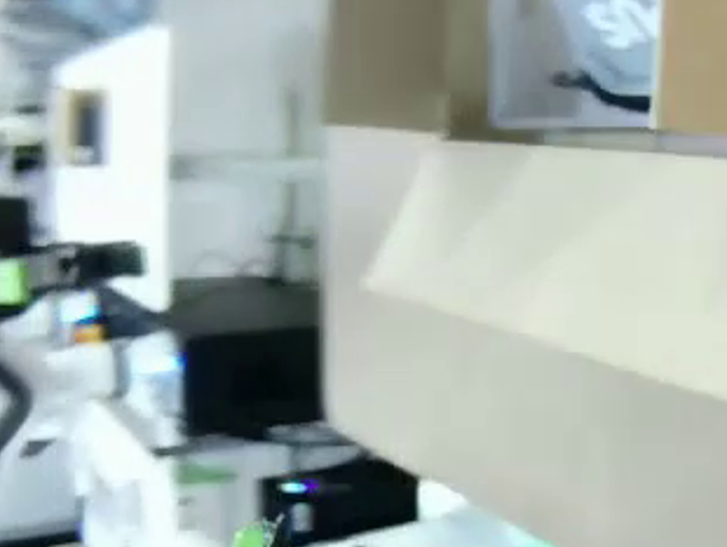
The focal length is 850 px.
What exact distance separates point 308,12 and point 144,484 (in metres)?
1.561

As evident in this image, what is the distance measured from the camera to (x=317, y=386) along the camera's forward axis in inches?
77.08

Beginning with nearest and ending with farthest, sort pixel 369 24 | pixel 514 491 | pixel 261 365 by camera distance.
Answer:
pixel 369 24 < pixel 514 491 < pixel 261 365

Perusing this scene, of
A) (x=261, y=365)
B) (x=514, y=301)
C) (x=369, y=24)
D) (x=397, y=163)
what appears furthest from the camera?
(x=261, y=365)

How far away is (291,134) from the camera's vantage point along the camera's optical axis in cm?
280.8

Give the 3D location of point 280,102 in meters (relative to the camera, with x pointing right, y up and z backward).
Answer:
(-0.290, 0.580, -2.870)

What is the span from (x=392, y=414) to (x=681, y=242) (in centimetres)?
51.9

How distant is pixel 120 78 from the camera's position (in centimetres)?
184.7

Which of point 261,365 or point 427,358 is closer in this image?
point 427,358

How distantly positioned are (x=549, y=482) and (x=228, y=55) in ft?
9.166

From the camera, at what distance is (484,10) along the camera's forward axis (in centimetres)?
62.0

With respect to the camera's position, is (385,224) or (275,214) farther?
(275,214)

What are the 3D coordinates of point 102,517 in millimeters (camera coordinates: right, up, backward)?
(-756, -672, -2289)

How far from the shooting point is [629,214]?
0.443 m

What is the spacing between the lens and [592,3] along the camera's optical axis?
504 millimetres

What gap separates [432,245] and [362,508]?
65.05 inches

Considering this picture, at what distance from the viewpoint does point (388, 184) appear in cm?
87.3

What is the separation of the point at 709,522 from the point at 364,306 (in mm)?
467

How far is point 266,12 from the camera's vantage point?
291.7 cm

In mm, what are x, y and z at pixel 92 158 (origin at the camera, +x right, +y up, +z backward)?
(-686, 292, -2083)

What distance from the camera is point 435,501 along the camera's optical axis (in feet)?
3.368

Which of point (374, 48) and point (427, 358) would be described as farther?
point (427, 358)

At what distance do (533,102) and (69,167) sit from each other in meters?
1.799
